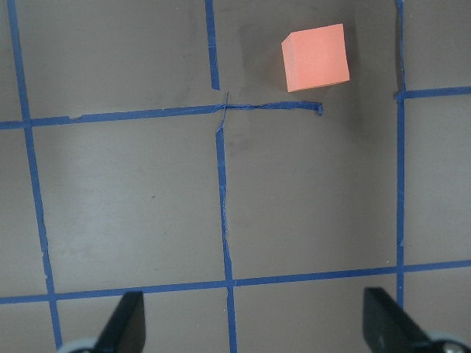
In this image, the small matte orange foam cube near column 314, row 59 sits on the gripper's right.
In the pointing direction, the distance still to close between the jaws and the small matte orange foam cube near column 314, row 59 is 0.255 meters.
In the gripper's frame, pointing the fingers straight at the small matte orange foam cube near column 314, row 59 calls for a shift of 0.085 meters right and 0.153 meters up.
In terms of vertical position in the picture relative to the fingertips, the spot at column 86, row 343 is further down.
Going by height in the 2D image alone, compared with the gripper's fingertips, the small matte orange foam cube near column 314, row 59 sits higher.
